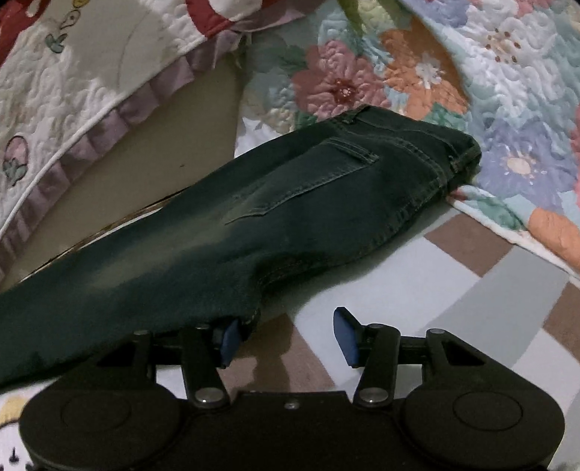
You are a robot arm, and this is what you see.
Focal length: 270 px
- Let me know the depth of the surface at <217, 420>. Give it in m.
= 0.048
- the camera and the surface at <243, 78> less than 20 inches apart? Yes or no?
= yes
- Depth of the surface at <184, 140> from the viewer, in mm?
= 375
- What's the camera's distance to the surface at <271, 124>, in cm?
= 37.5
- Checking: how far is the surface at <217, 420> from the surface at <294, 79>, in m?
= 0.400
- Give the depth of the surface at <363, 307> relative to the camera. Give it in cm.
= 16.9
